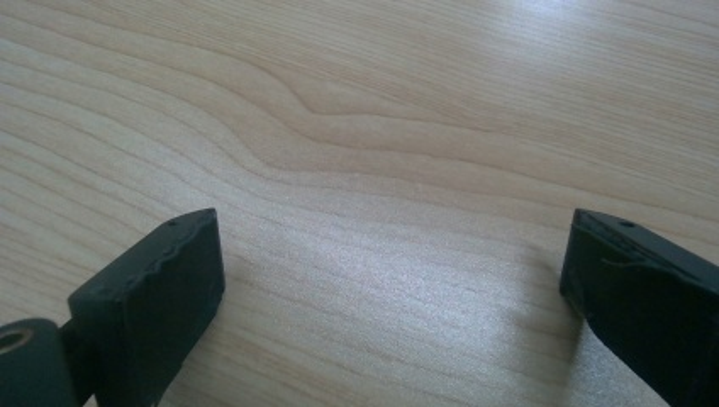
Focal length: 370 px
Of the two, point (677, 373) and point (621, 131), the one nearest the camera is point (677, 373).
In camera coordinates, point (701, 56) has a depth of 13.7 cm.
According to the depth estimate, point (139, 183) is 11.4 cm from the camera.
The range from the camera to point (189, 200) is 11.1 cm.
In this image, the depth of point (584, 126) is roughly 12.4 cm.
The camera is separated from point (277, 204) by 11.1 cm.
